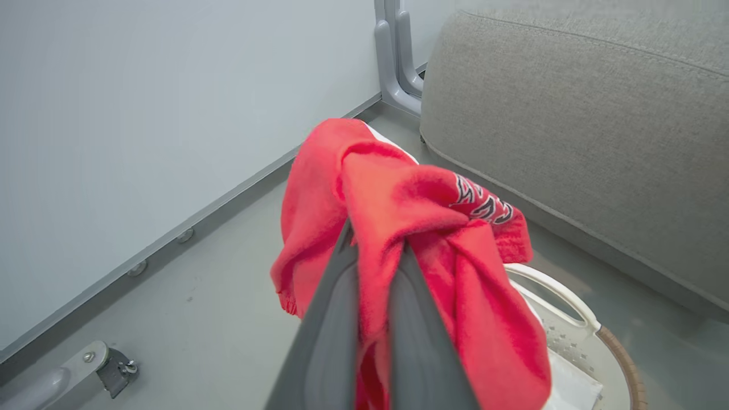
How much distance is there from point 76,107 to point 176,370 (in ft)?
1.434

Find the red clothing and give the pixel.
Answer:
(409,205)

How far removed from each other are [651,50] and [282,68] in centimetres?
53.3

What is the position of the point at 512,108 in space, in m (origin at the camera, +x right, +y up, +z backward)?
(0.195, 0.143, -0.361)

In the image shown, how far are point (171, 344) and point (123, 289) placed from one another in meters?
0.197

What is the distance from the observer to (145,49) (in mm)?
376

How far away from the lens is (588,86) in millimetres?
291

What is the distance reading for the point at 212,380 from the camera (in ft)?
1.466

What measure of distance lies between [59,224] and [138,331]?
0.238 metres

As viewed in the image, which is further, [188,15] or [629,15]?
[188,15]

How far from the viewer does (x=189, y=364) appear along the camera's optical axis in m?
0.465

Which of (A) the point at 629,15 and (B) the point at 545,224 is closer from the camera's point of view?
(A) the point at 629,15

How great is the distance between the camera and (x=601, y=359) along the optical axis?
276 millimetres

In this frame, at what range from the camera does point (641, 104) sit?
0.867 feet

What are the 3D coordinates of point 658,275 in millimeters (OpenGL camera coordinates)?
(389, -79, -346)

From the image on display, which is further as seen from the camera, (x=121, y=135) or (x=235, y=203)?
(x=235, y=203)

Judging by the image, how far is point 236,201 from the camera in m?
0.678

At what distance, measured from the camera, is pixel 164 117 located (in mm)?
438
